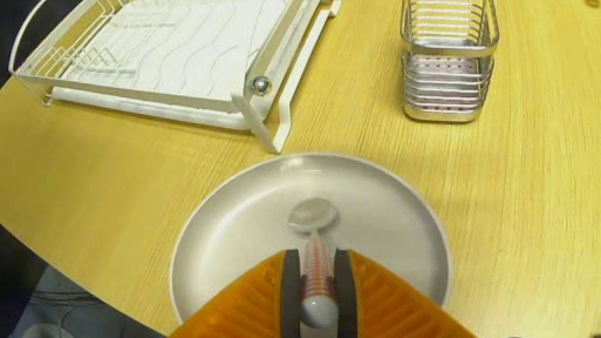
**what depth is pixel column 148, row 12 at**
0.509 m

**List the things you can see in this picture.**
Plate, spoon, white dish rack, metal wire basket, table, orange gripper fingers

**Out of the basket seen at column 449, row 48 and the dish rack seen at column 183, row 36, which is closer in?**
the basket

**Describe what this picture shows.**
An orange-fingered gripper is over a spoon and a pale round plate on a wood-grain table, with a white dish rack and a metal wire basket nearby.

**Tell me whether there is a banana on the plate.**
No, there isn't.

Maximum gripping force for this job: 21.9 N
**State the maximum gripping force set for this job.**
21.9 N

